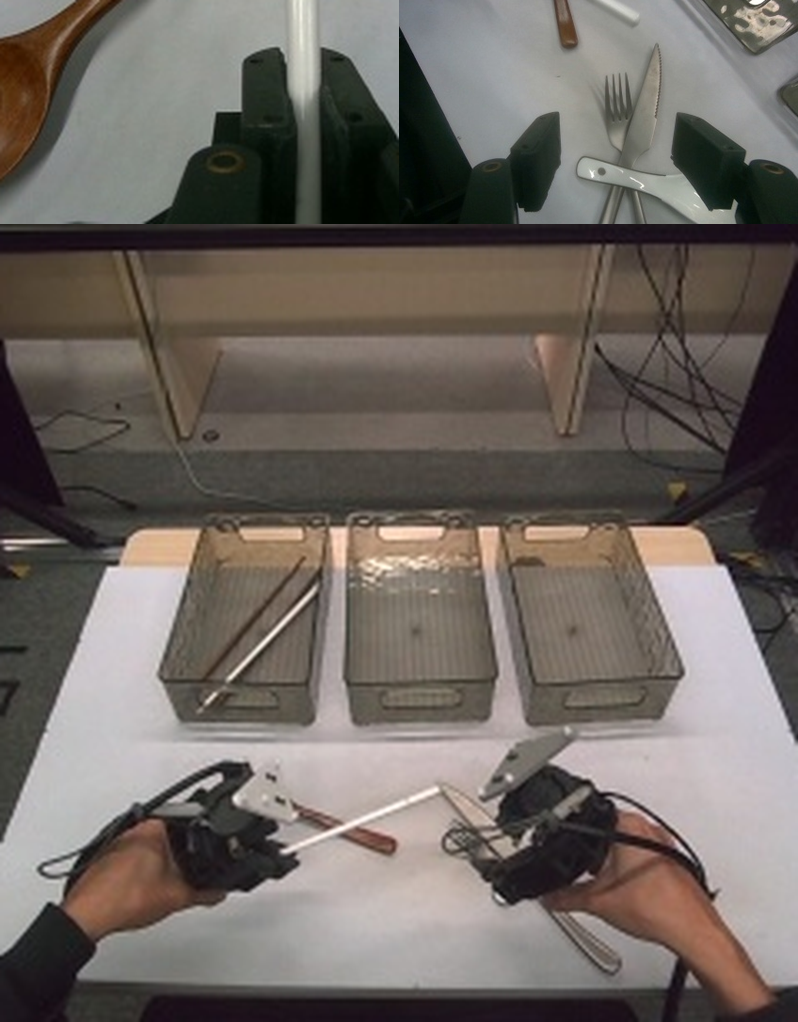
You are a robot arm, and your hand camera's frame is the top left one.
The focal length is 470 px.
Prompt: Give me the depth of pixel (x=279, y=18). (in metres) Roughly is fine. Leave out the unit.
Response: 0.15

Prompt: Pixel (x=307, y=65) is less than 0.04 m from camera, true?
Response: no

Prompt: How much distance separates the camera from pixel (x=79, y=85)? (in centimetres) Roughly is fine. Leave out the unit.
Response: 16

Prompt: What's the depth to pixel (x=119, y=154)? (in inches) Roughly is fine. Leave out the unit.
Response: 6

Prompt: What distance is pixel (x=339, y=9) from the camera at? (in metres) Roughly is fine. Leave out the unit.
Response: 0.15

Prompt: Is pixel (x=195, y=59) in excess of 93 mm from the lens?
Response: yes

